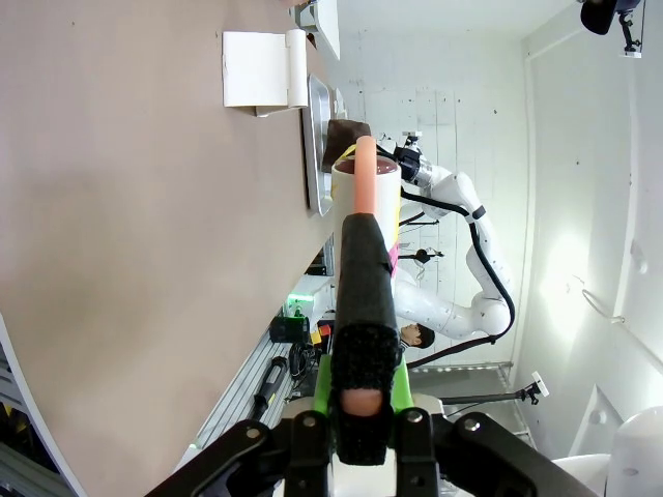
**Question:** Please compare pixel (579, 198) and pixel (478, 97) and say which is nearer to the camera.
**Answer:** pixel (579, 198)

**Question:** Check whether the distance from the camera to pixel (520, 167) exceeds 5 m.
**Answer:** No

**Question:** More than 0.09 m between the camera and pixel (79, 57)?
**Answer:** Yes

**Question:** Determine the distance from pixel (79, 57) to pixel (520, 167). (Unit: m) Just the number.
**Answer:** 4.08

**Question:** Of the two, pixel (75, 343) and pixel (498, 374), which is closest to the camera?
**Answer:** pixel (75, 343)

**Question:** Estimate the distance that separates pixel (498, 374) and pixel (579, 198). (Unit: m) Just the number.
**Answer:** 2.51

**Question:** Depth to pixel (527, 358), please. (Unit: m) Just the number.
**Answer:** 3.64

